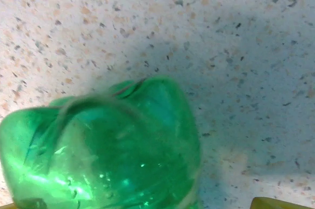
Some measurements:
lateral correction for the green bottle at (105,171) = left
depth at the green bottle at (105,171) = 6.8 centimeters
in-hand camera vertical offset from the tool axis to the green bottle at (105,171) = 3.0 centimeters up
